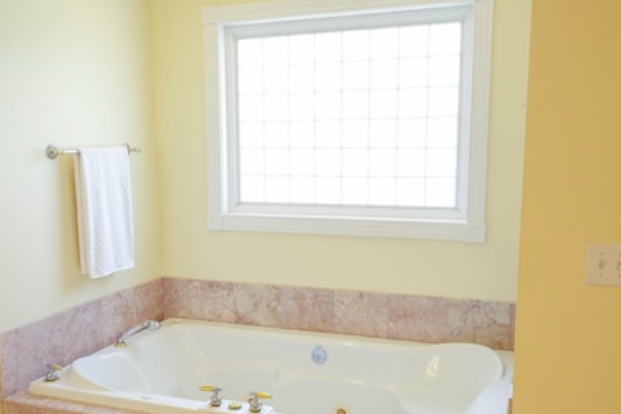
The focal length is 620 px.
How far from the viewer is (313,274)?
336 cm

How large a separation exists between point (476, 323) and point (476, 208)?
22.4 inches

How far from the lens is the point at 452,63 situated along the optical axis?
3.18 m

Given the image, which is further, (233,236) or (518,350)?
(233,236)

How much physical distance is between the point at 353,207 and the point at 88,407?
1.69m

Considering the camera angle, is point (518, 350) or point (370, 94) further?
point (370, 94)

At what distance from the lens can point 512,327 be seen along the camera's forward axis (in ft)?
9.87

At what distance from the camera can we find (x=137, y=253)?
135 inches

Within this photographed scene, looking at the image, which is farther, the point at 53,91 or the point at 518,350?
the point at 53,91

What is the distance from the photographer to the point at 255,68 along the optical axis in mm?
3533

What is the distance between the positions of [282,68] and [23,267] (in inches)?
68.4

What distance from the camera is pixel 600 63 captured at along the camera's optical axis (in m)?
1.64

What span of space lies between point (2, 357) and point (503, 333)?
2.29m

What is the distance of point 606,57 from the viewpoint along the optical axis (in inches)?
64.3

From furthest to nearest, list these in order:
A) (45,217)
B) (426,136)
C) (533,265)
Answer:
(426,136) → (45,217) → (533,265)

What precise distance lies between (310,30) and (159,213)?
1352mm

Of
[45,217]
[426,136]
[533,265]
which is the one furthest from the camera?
[426,136]

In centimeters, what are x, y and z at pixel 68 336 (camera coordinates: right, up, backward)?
(-116, -62, -286)

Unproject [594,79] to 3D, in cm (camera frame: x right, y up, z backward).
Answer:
(72, 32, -165)

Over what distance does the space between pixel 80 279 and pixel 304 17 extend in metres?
1.76

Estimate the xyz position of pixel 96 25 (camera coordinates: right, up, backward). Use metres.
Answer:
(-1.07, 0.91, -3.08)

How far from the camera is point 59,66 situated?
9.28ft

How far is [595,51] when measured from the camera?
1.64 metres
